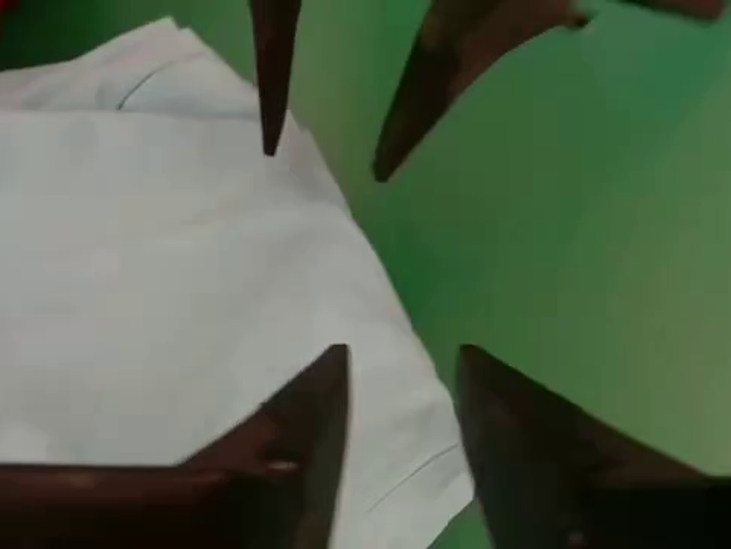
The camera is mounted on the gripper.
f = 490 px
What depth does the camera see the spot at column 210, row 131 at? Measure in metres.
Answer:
0.214 metres
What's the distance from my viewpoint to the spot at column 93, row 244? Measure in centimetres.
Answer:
18.8 centimetres
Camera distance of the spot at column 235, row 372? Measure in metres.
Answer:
0.180 metres
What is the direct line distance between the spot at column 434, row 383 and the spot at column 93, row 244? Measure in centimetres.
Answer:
14.4 centimetres
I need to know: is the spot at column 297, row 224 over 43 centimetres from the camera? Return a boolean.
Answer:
False
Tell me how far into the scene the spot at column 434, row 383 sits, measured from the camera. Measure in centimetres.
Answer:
19.3 centimetres
